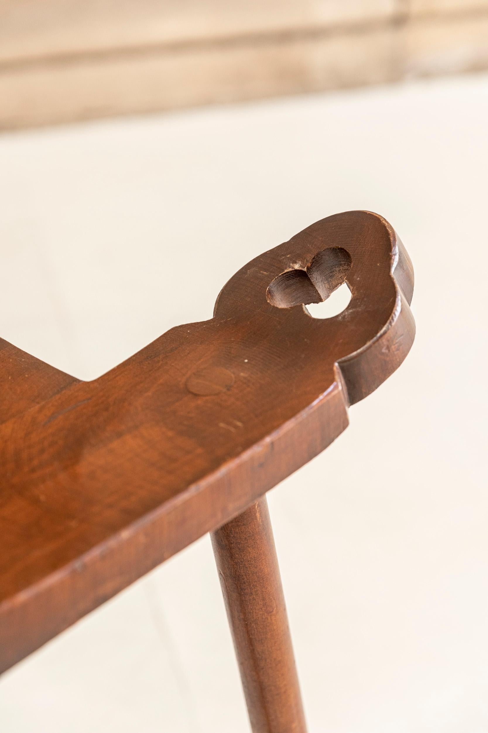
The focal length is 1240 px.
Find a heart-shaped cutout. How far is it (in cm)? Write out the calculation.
Pixel: (311, 280)
Edges: (268, 302), (350, 258)
Size in the image = √((350 - 268)² + (302 - 258)²) = 93 px
Actual size ≈ 3.9 cm
Depth = focal length × actual size / size in the image = 1240 × 3.9 / 93 = 52.0 cm
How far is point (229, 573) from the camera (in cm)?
54.8
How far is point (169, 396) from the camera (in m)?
0.464
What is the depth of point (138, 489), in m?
0.417
